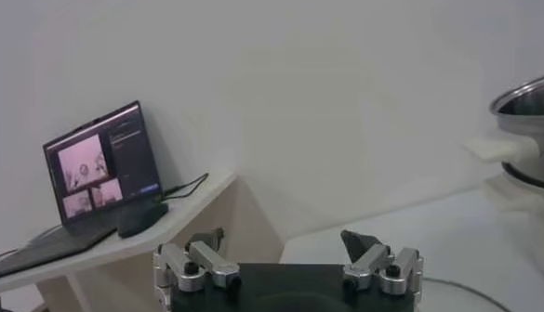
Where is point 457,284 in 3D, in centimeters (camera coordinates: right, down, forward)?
(25.8, 17.8, 41.7)

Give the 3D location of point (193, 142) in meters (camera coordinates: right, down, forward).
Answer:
(-0.201, -0.035, 0.790)

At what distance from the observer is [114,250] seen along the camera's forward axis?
47.4 centimetres

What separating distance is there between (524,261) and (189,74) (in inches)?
28.76

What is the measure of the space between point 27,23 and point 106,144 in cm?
39.5

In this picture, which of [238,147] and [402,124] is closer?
[402,124]

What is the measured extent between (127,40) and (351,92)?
568 mm

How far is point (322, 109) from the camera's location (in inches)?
27.23

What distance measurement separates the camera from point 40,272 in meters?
0.528

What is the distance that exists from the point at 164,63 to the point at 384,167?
1.918 ft

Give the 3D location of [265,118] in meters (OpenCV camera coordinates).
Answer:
(-0.016, -0.089, 0.729)

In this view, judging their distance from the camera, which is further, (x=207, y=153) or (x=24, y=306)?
(x=24, y=306)

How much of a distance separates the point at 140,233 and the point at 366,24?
1.936ft

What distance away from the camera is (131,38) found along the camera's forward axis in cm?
76.6

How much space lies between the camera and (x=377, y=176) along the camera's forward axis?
2.277 ft

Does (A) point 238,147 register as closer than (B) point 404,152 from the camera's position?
No

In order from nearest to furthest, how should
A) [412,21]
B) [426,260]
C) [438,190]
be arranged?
1. [426,260]
2. [412,21]
3. [438,190]

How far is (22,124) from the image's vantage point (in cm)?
90.9

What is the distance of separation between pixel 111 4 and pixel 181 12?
7.69 inches

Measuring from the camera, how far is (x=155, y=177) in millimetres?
776

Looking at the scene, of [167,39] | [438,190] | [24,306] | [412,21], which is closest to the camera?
[412,21]

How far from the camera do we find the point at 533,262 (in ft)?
1.335

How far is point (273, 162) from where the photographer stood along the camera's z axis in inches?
29.48
